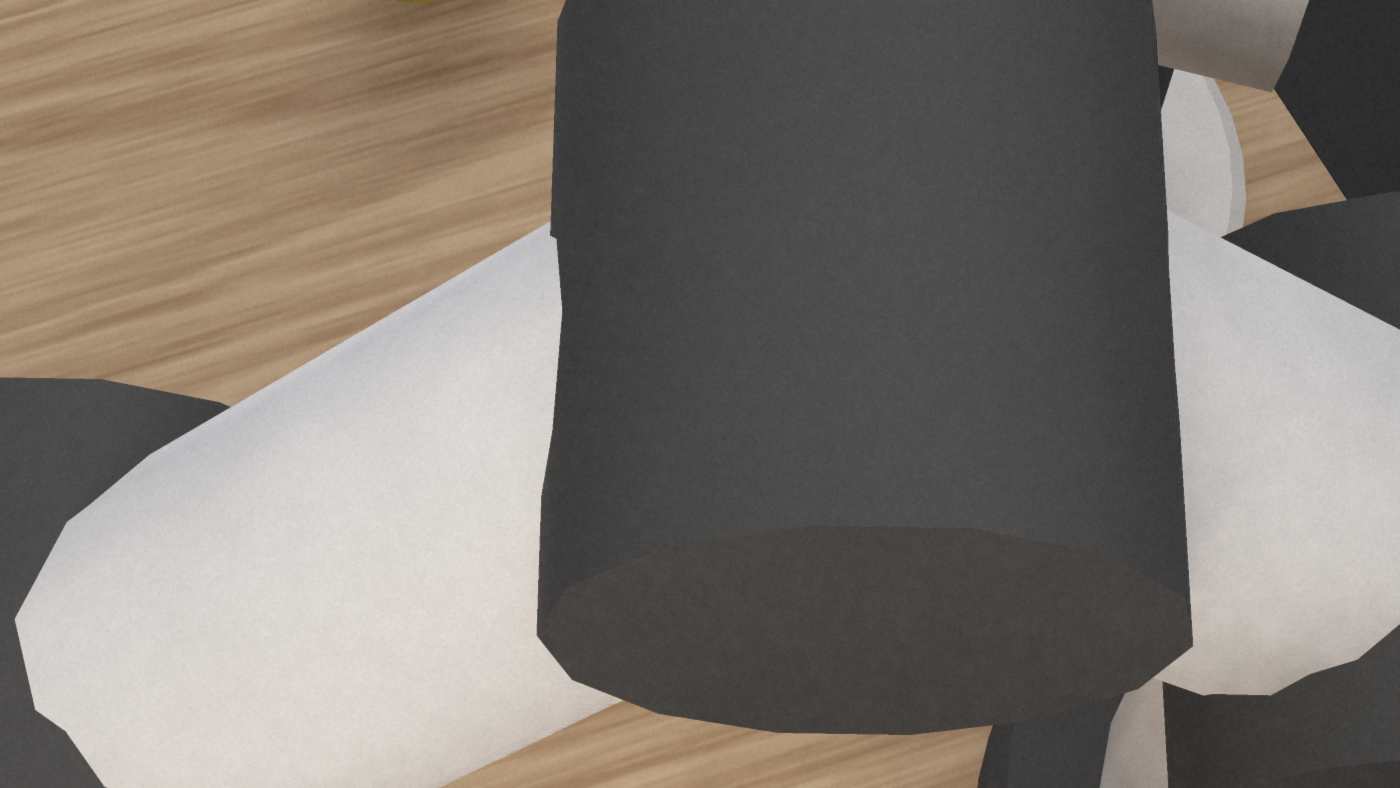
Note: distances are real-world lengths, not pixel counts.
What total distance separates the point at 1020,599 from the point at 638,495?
2.07 inches

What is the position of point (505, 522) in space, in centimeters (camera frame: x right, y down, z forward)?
(-2.7, 1.8, 40.8)

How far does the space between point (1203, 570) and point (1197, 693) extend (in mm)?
57

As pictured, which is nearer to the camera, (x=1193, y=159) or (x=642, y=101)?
(x=642, y=101)

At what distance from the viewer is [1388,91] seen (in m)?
0.748

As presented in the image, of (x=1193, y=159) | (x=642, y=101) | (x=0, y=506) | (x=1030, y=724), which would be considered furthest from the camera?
(x=1193, y=159)

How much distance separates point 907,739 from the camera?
679 mm

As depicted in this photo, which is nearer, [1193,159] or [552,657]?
[552,657]

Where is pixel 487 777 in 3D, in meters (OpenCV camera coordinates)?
(-0.049, 0.089, 0.674)

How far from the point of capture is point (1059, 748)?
64.2 centimetres

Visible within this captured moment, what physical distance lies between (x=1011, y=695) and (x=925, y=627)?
0.033m

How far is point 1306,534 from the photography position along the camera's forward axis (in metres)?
0.433

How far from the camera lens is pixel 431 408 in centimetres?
41.4

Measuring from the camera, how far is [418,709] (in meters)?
0.428

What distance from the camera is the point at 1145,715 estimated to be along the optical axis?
58.0cm

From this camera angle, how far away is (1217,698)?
47.2 cm

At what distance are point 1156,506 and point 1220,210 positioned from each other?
328 mm

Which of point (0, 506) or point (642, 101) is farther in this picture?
point (0, 506)

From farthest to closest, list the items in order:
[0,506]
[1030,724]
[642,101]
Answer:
[1030,724], [0,506], [642,101]

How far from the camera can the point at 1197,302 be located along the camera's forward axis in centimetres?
41.7

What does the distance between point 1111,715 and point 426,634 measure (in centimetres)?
26.4

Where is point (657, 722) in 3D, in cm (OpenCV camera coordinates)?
(-1.0, 7.7, 68.0)

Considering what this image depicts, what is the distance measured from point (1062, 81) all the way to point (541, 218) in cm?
35.2
